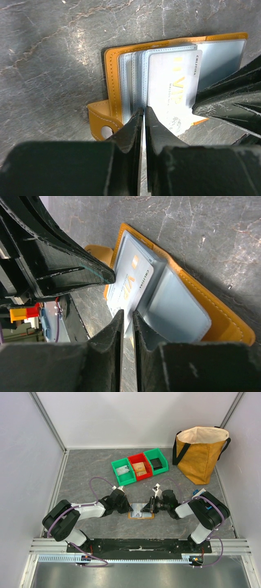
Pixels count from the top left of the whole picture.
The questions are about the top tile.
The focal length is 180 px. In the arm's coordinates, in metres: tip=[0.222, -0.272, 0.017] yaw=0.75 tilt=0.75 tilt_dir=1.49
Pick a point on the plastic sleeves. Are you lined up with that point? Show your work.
Plastic sleeves: at (129, 84)
Where the gripper would land if it went straight down: (135, 106)
Offset right in the image ≈ -0.009 m
Offset up in the image ≈ 0.027 m
Image right, in the arm's axes = (cos(yaw), sin(yaw)) = (cos(0.75), sin(0.75)) = (0.732, 0.682)
Image up, in the arm's axes = (-sin(yaw), cos(yaw)) = (-0.682, 0.732)
Move = offset right * image right + offset up * image up = -0.009 * (0.732, 0.682) + 0.027 * (-0.682, 0.732) = (-0.025, 0.014) m
Target = tip + move = (0.222, -0.272) + (-0.025, 0.014) = (0.197, -0.258) m
Distance to move = sqrt((-0.025)^2 + 0.014^2) = 0.029 m
Lined up (within 0.02 m)? 0.029 >= 0.02, so no
